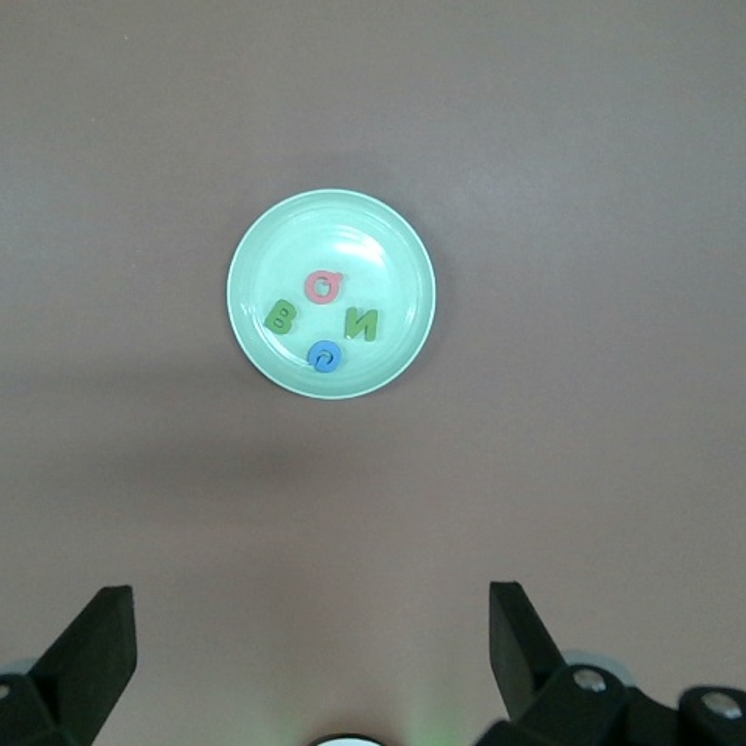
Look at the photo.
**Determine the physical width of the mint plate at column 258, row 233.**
It's about 19.8 cm across.

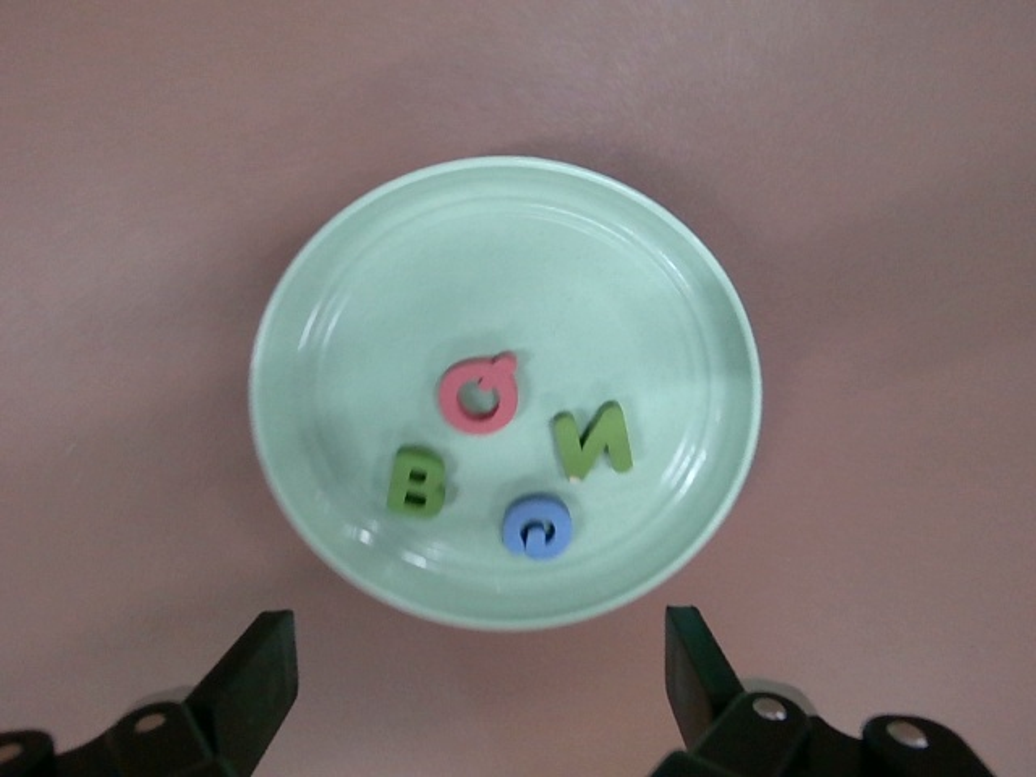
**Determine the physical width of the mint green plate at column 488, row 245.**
It's about 19.5 cm across.

